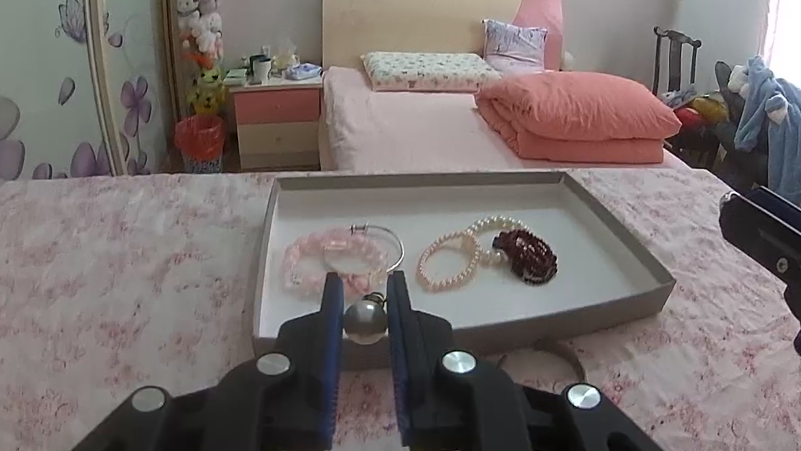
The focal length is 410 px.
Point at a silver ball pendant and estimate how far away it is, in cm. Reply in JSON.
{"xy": [364, 320], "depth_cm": 11.9}
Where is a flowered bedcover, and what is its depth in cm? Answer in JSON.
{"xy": [68, 296], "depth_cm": 27.2}
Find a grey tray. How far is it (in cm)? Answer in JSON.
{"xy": [608, 281], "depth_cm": 31.3}
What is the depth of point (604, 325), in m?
0.259
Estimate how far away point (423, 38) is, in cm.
220.0
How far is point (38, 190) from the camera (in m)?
0.428
